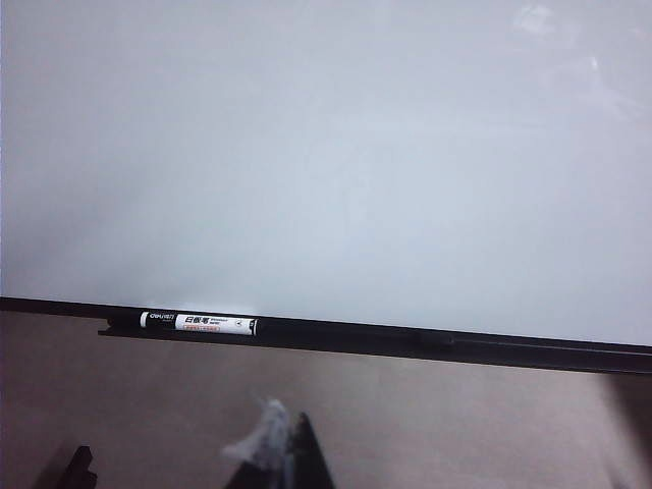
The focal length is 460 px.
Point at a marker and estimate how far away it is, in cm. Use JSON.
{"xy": [153, 320], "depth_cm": 44.9}
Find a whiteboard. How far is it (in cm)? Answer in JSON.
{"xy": [413, 163], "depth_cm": 37.3}
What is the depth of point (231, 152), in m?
0.385
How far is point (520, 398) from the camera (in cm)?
131.7
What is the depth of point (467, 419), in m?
1.247
